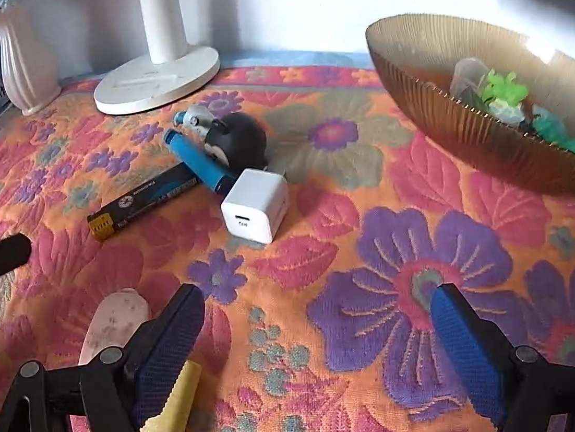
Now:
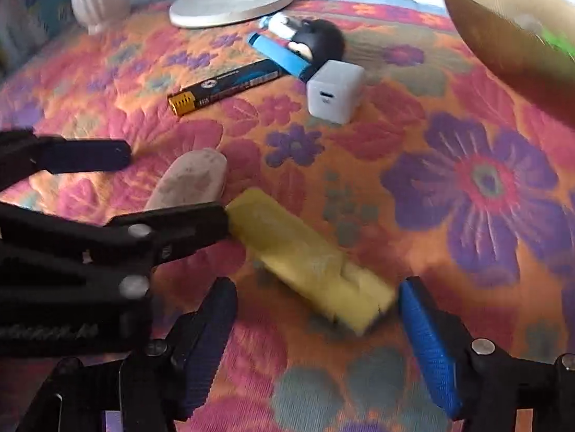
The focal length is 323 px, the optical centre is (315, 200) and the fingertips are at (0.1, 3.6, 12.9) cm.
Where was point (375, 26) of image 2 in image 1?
[304, 96]
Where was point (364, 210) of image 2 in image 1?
[293, 354]
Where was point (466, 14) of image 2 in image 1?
[397, 77]
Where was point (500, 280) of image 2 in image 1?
[444, 409]
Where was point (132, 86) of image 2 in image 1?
[58, 196]
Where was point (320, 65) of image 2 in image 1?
[236, 175]
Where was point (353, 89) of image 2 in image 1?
[271, 206]
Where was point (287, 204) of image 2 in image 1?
[212, 353]
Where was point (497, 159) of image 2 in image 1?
[440, 259]
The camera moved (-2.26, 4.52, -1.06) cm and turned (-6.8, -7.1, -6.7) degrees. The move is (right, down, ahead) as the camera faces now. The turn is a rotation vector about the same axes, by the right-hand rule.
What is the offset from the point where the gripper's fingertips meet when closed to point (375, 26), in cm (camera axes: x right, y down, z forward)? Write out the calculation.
Same point in image 1: (304, 96)
Lens distortion: too large to triangulate
Depth ≈ 28.2 cm
Right of the camera ≈ 6.0 cm
Down from the camera ≈ -17.2 cm
From the fingertips = (right, down, depth) − fingertips = (6.0, -17.2, 28.2) − (0.1, 3.6, 12.9) = (5.9, -20.8, 15.3) cm
Would the fingertips close on that exact spot? no
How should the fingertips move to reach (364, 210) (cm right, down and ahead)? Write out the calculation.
Same point in image 1: (293, 354)
Lens distortion: too large to triangulate
Depth ≈ 14.5 cm
Right of the camera = (x − centre x) × depth ÷ focal length = (364 − 315) × 14.5 ÷ 323 = 2.2 cm
Down from the camera = (y − centre y) × depth ÷ focal length = (210 − 200) × 14.5 ÷ 323 = 0.4 cm
From the fingertips = (right, down, depth) − fingertips = (2.2, 0.4, 14.5) − (0.1, 3.6, 12.9) = (2.1, -3.2, 1.6) cm
Would the fingertips close on that exact spot? no
